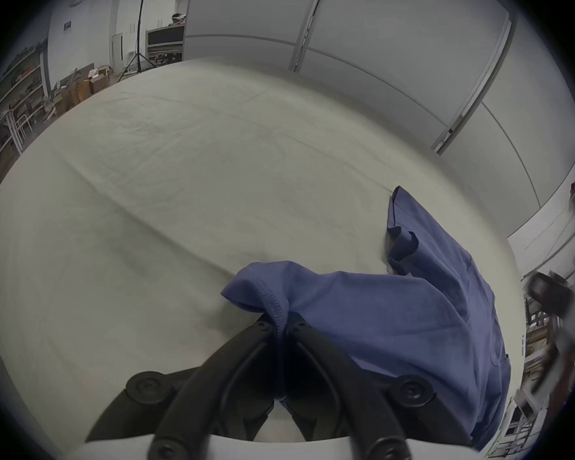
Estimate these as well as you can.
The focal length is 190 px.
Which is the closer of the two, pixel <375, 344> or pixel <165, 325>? Pixel <165, 325>
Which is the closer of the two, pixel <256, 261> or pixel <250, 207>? Pixel <256, 261>
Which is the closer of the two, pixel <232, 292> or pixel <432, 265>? Pixel <232, 292>
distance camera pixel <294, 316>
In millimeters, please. 98 millimetres
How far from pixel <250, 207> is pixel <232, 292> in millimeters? 76 millimetres
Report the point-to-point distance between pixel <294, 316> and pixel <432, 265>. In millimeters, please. 172 millimetres
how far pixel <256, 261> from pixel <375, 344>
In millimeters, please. 116 millimetres
